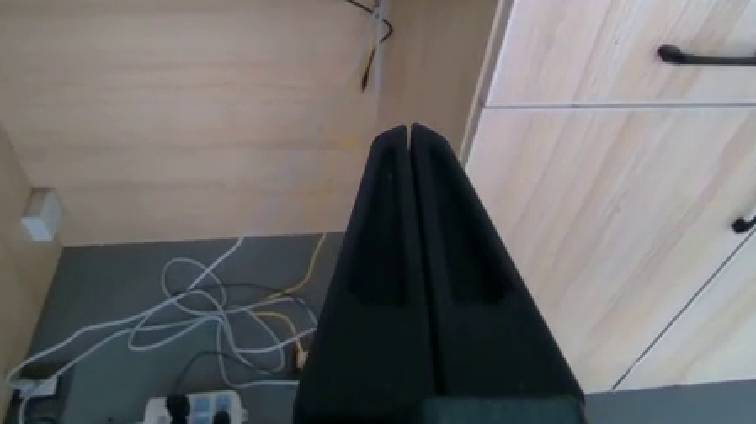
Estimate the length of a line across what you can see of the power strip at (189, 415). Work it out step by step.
Real span ≈ 18.5 cm
Edges: (143, 415), (246, 415)
Span in the image = 246 − 143 = 103 px
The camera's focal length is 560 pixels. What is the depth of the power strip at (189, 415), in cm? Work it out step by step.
Distance from the camera = focal length × real span / span in the image = 560 × 18.5 / 103 = 100.6 cm
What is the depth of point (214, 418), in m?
1.044
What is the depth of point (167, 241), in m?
1.324
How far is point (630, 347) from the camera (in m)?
0.969
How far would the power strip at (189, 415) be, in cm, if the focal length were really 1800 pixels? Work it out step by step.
Distance from the camera = focal length × real span / span in the image = 1800 × 18.5 / 103 = 323.3 cm
